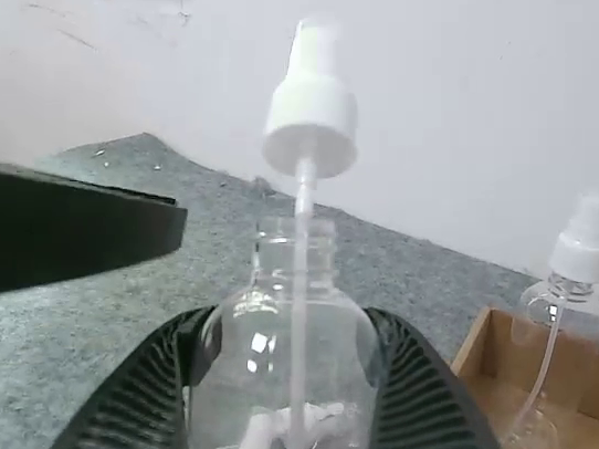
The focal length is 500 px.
Prompt: Estimate the camera's range to the point at [160, 100]. Roughly is fine. Reply in plain English.
Response: From the lens, the point at [160, 100] is about 697 mm away.

Prompt: Does the point at [178, 275] or the point at [412, 227] sit farther from the camera? Reply in plain English.
Response: Seen from the camera, of the point at [178, 275] and the point at [412, 227] the further one is the point at [412, 227].

Prompt: closest to cam between the point at [261, 165] and the point at [344, 225]? Reply in plain English.
Response: Of the point at [261, 165] and the point at [344, 225], the lower depth value goes to the point at [344, 225].

Prompt: What distance is the point at [44, 4] from the camera at? Roughly is fine. Reply in plain English.
Response: The point at [44, 4] lies at roughly 778 mm from the camera.

Prompt: Let me know the depth of the point at [62, 167]. Roughly is fine. Reply in plain English.
Response: The distance from the camera to the point at [62, 167] is 644 mm.

